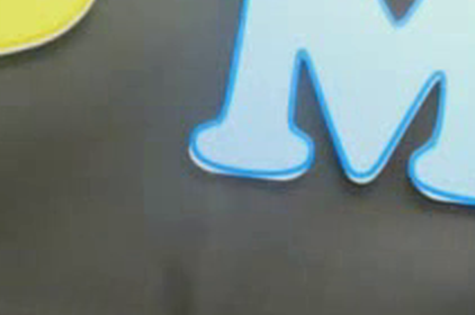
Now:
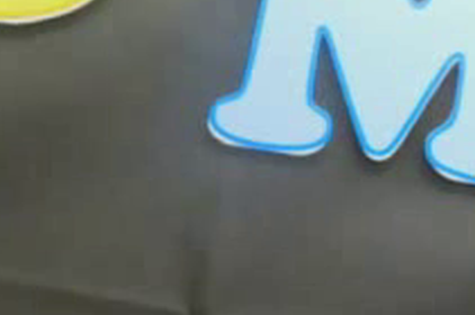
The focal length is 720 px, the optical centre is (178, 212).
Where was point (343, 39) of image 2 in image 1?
[323, 60]
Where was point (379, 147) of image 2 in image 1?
[362, 169]
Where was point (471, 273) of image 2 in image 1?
[459, 292]
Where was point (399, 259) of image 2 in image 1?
[385, 281]
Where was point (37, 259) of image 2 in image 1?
[22, 291]
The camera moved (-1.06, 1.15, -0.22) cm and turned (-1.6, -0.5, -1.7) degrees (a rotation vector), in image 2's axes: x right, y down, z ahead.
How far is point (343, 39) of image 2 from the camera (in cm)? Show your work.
Match in image 1: (323, 60)
Lens distortion: too large to triangulate
Depth ≈ 73.0 cm
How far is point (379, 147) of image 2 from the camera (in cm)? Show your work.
Match in image 1: (362, 169)
Lens distortion: too large to triangulate
Depth ≈ 71.8 cm
